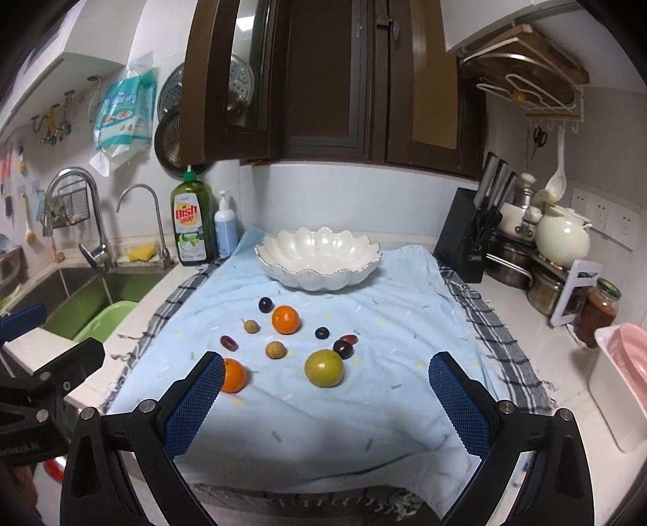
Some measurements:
Question: To help a person at the camera spot the black knife block seen at <455, 251>, should I tell them it's left or right of the large orange seen at <286, 322>?
Answer: right

Question: Under the convention that brightness falls off with distance from the lens in a depth image, which object shows up more brightly, the black knife block seen at <455, 251> or the large orange seen at <286, 322>?
Answer: the large orange

Question: Suppose something hits the large orange seen at <286, 322> on the side next to the black knife block seen at <455, 251>. Does the large orange seen at <286, 322> move right or left in the image?
Answer: left

